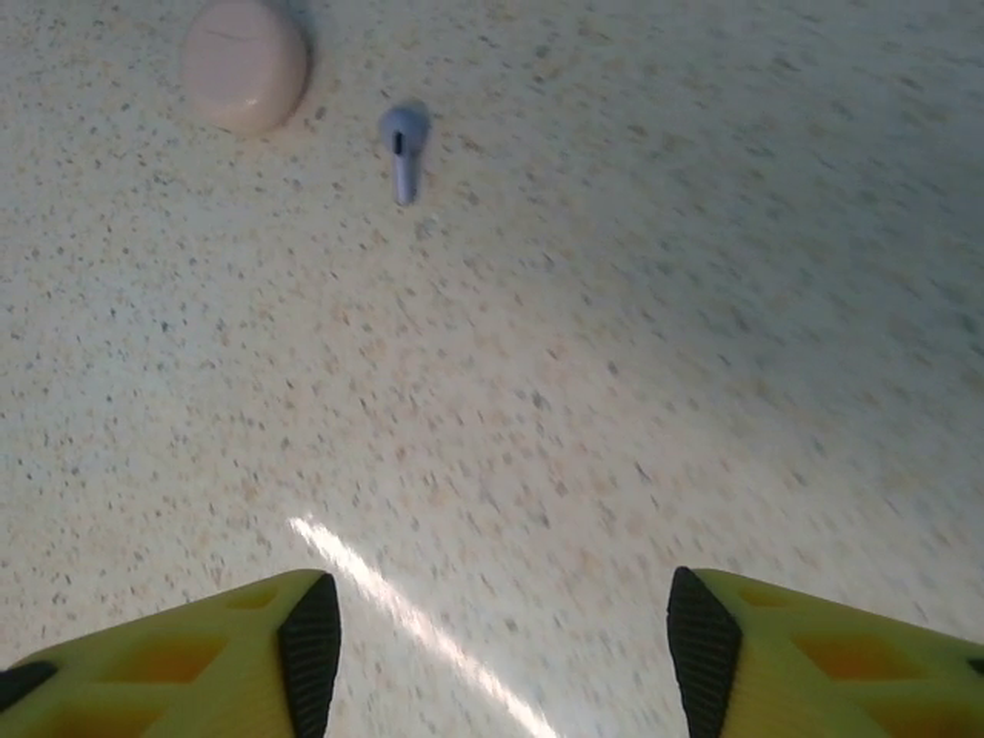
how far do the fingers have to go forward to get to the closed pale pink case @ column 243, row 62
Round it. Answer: 0.17m
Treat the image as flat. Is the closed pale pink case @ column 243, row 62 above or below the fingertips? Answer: above
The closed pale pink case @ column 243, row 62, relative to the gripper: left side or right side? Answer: left
